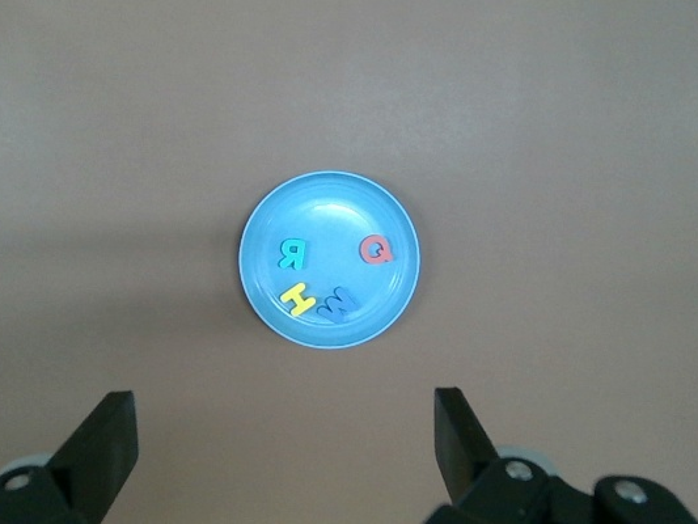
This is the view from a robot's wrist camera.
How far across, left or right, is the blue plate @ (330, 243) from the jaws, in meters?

0.027 meters right

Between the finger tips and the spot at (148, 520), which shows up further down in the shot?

the spot at (148, 520)

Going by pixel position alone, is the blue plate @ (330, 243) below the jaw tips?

no

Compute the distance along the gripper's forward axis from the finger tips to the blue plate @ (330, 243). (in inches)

16.0 inches

